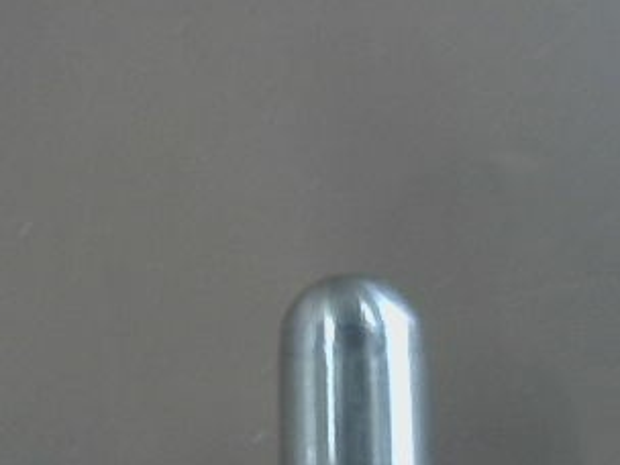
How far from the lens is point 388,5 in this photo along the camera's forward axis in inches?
7.50

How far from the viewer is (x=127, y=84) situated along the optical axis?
0.19 meters

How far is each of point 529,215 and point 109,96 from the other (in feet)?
0.28

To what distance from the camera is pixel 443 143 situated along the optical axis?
0.617 ft

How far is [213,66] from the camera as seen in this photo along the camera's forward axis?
189mm

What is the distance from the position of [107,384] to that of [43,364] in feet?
0.04

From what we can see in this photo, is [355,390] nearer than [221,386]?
Yes

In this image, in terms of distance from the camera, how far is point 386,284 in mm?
168

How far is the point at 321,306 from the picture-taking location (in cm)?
15.0

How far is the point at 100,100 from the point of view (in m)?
0.19

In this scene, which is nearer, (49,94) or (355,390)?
(355,390)

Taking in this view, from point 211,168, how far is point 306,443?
2.66 inches

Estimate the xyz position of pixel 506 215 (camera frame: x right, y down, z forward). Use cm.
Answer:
(3.9, -0.3, 18.7)

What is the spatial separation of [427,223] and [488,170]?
1.6 cm

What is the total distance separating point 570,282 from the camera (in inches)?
7.32

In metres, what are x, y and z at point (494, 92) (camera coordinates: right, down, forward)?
(0.037, -0.028, 0.189)

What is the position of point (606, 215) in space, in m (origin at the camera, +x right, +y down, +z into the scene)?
(0.058, -0.003, 0.187)

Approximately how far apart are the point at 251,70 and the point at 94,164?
37 millimetres

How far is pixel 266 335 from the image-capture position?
185 millimetres

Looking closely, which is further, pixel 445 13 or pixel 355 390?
pixel 445 13

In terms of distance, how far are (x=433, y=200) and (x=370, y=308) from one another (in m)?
0.04
